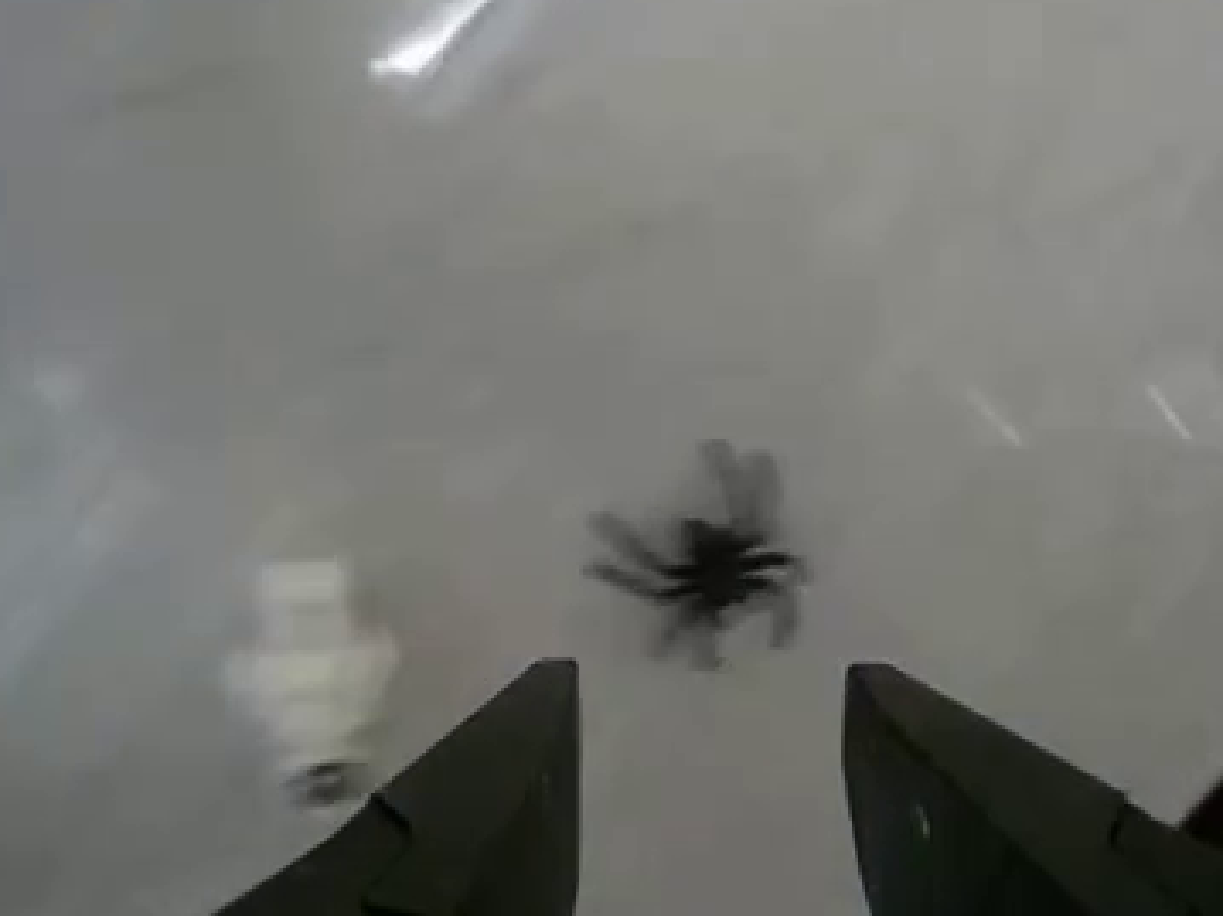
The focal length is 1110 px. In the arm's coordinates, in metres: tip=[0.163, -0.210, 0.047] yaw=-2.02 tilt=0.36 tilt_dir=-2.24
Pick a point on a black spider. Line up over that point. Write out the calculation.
Black spider: pixel (730, 577)
Going straight down, the gripper lands at: (564, 517)
Gap right in the picture ≈ 0.026 m
Gap up in the picture ≈ -0.014 m
Picture right, in the arm's axes = (cos(yaw), sin(yaw)) = (cos(-2.02), sin(-2.02)) = (-0.434, -0.901)
Picture up, in the arm's axes = (-sin(yaw), cos(yaw)) = (0.901, -0.434)
Move = gap right · picture right + gap up · picture up = 0.026 · (-0.434, -0.901) + (-0.014) · (0.901, -0.434) = (-0.024, -0.017) m
Goal = tip + move = (0.163, -0.210) + (-0.024, -0.017) = (0.139, -0.227) m
Distance to move = √((-0.024)² + (-0.017)²) = 0.029 m
Lined up before moving (within 0.02 m)? 0.029 ≥ 0.02, so no
